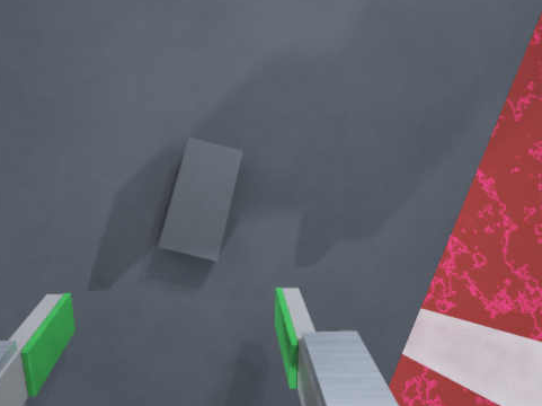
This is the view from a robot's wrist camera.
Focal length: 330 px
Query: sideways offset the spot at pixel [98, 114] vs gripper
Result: Something like 4.2 cm left.
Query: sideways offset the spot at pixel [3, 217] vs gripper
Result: Something like 7.9 cm left.
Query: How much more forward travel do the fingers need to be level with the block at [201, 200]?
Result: The block at [201, 200] is 2.3 cm ahead.
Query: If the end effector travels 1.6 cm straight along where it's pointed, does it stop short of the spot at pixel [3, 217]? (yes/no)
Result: Yes
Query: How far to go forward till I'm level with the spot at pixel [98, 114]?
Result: Close to 5.2 cm.
